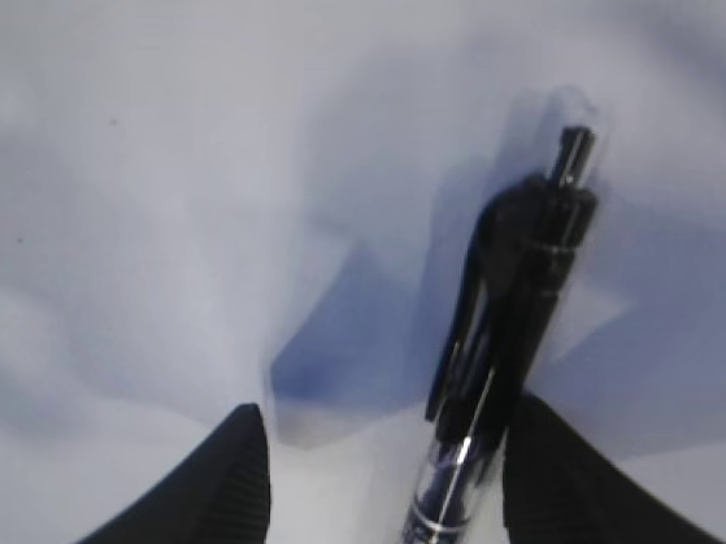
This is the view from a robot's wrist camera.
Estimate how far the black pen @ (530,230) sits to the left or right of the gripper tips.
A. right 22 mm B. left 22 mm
A

